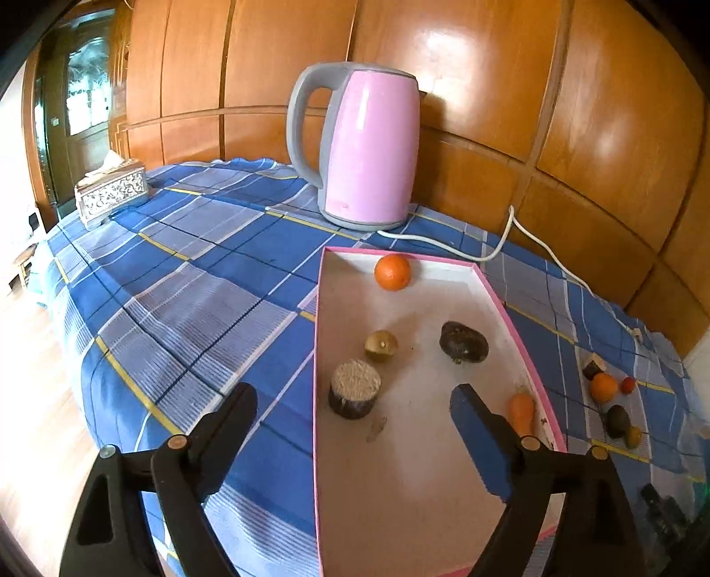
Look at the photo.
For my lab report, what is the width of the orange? The orange is approximately 4.1 cm in width.
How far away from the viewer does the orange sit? In this image, the depth of the orange is roughly 27.3 cm.
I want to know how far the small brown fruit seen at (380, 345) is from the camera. In this image, the depth of the small brown fruit seen at (380, 345) is roughly 21.1 cm.
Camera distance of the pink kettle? The range from the camera to the pink kettle is 30.9 cm.
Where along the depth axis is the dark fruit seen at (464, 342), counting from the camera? The camera sees the dark fruit seen at (464, 342) at a depth of 21.5 cm.
